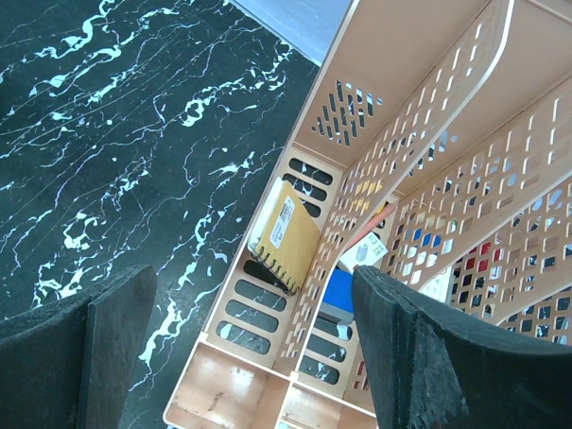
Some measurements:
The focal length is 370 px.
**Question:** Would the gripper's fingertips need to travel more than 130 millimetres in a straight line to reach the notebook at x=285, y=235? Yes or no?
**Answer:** yes

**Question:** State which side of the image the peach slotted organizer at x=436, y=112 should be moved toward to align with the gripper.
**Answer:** left

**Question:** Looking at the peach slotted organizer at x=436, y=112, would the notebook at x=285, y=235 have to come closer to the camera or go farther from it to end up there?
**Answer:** closer

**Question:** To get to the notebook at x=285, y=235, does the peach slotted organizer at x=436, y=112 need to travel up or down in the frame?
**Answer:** down

